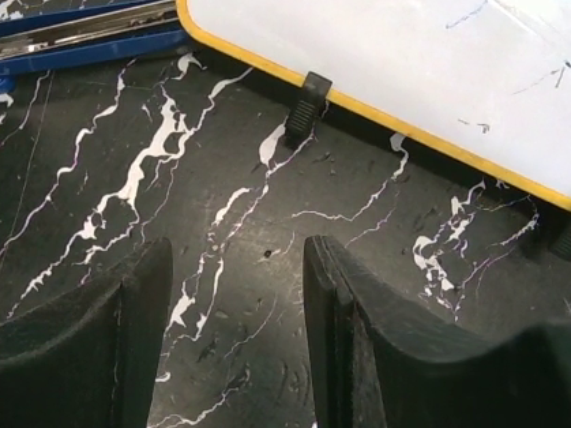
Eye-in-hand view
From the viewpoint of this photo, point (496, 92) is 26 cm away.
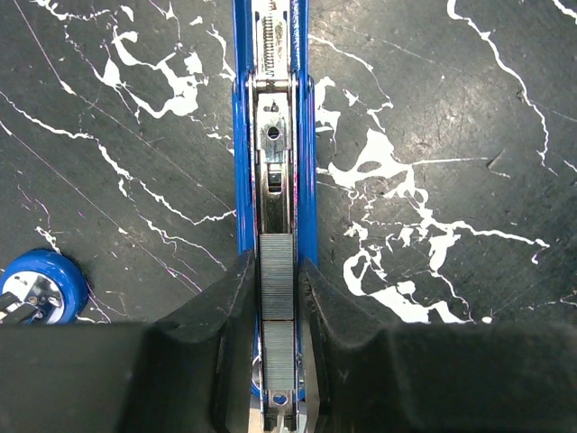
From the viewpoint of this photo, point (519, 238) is 16 cm away.
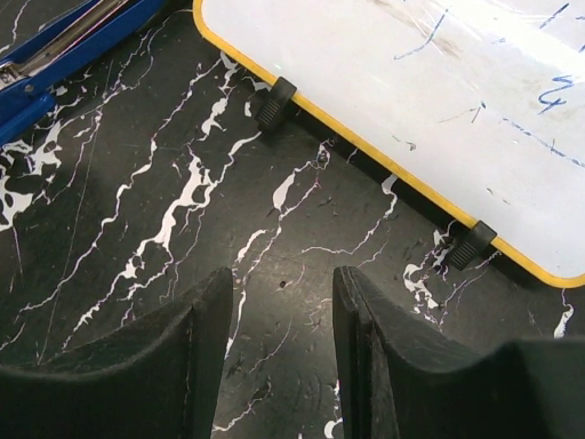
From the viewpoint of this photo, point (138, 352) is 8 cm away.
